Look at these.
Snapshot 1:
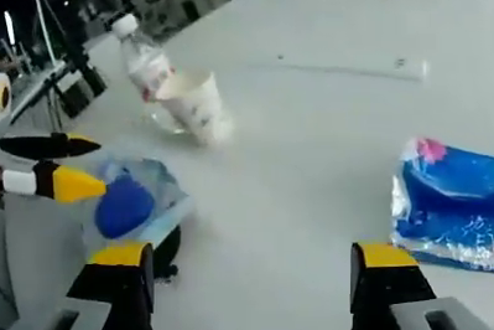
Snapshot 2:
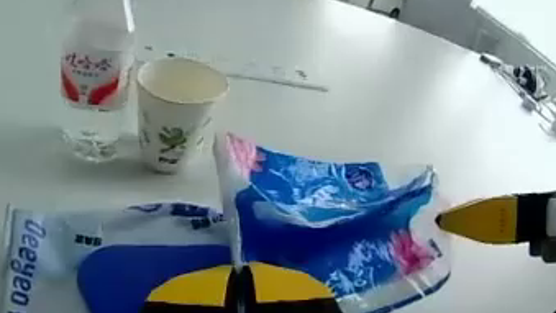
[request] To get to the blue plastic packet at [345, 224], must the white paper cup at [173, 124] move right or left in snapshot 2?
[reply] Right
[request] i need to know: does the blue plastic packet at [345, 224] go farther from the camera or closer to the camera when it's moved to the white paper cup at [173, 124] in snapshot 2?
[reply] Farther
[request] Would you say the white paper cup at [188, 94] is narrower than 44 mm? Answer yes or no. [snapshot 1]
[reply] No
